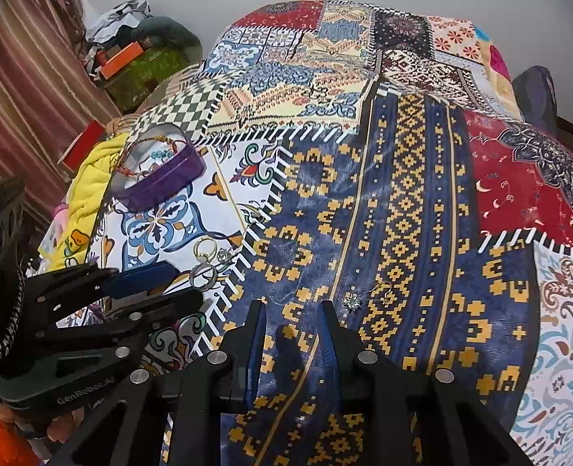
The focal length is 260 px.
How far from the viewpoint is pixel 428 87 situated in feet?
1.162

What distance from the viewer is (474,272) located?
0.107 metres

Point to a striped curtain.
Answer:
(6,96)

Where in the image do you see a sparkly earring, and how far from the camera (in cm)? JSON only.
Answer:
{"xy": [353, 301], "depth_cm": 14.6}

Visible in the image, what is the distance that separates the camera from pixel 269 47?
0.501m

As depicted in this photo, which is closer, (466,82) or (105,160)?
(466,82)

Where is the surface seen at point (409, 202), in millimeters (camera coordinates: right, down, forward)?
(87, -22, 166)

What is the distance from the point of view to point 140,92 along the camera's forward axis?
1242 mm

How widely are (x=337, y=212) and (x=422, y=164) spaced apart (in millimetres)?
77

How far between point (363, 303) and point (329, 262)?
35 mm

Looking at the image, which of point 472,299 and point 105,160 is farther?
point 105,160

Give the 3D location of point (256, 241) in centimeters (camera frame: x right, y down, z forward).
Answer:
(-2.1, 0.6, 18.0)

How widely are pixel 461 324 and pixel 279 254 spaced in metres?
0.119

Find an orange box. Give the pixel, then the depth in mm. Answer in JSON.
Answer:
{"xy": [119, 61], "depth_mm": 1005}

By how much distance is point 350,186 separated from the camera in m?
0.185

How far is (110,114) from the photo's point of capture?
1364 millimetres

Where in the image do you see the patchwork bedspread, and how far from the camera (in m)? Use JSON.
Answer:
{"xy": [399, 179], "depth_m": 0.174}

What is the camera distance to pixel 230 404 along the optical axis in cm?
6.2

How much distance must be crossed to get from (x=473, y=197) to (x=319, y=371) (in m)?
0.150

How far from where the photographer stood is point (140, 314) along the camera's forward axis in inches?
4.72

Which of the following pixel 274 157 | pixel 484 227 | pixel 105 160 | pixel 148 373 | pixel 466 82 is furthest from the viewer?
pixel 105 160
